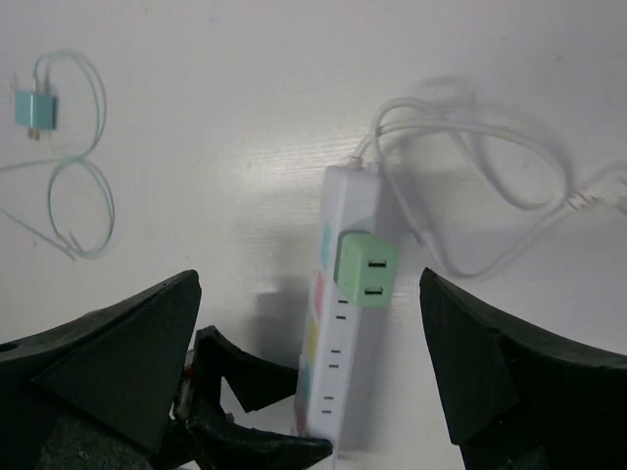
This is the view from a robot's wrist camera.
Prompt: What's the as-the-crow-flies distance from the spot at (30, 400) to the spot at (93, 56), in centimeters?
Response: 49.5 centimeters.

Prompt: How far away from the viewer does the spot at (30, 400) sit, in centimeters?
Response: 6.5 centimeters.

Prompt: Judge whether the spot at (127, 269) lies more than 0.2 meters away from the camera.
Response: Yes.

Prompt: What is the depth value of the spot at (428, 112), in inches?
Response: 12.2 inches.

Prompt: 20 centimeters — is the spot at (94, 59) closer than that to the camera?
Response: No.

